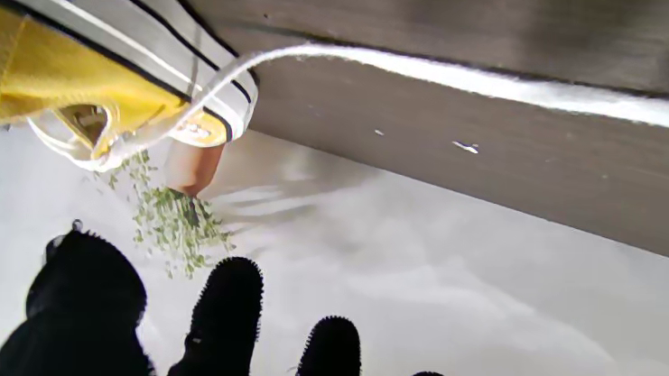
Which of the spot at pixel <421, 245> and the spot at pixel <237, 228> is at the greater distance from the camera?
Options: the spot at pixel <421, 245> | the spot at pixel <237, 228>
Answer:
the spot at pixel <237, 228>
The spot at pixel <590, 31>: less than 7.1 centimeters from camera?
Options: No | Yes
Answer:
No
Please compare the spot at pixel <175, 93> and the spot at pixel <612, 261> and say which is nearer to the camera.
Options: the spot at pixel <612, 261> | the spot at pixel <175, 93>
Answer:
the spot at pixel <175, 93>
